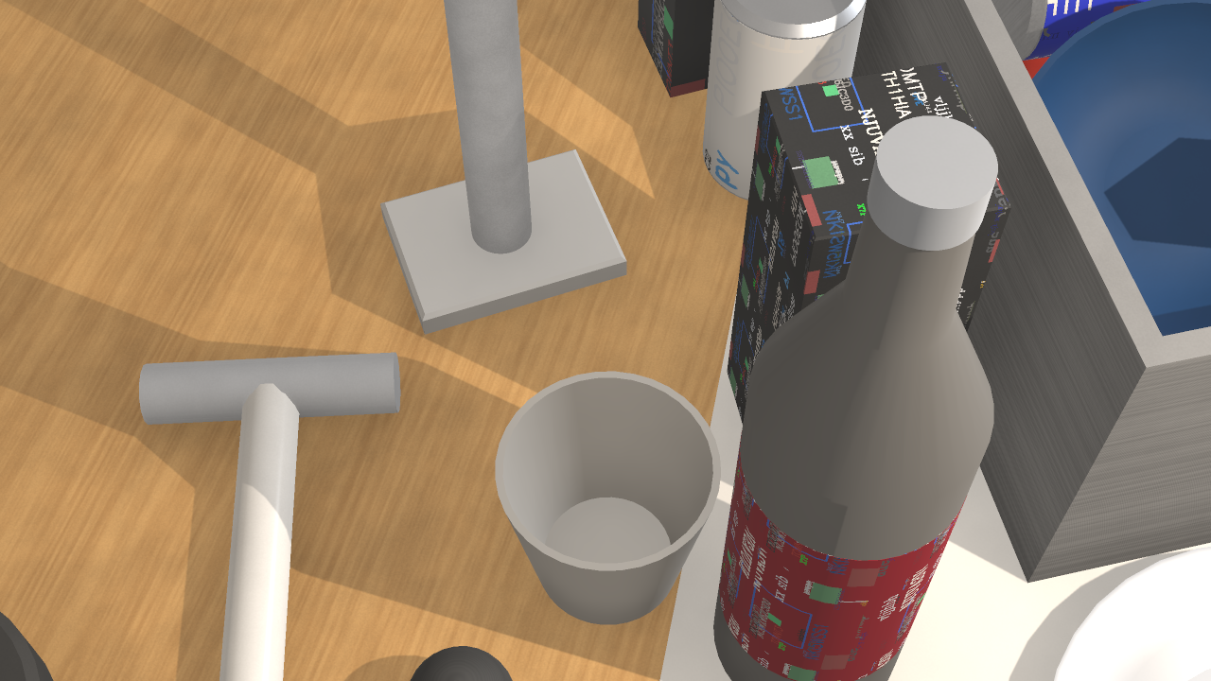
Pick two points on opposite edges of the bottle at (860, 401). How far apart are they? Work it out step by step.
Real size ≈ 7.5 cm
Opposite edges: (748, 385), (993, 421)
Size in the image = √((993 - 748)² + (421 - 385)²) = 248 px
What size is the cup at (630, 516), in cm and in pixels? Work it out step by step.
Real size ≈ 9.4 cm
Opposite edges: (561, 380), (669, 591)
Size in the image = √((669 - 561)² + (591 - 380)²) = 237 px
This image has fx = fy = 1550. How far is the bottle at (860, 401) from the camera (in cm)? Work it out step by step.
Distance = focal length · real size / size in the image = 1550 · 7.5 / 248 = 46.9 cm
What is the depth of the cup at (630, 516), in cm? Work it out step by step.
Distance = focal length · real size / size in the image = 1550 · 9.4 / 237 = 61.5 cm
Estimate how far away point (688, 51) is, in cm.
77.2
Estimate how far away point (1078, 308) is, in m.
0.550
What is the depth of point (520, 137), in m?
0.667
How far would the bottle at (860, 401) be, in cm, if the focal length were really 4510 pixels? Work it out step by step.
Distance = focal length · real size / size in the image = 4510 · 7.5 / 248 = 136.4 cm
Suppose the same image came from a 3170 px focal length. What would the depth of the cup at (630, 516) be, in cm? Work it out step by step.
Distance = focal length · real size / size in the image = 3170 · 9.4 / 237 = 125.7 cm
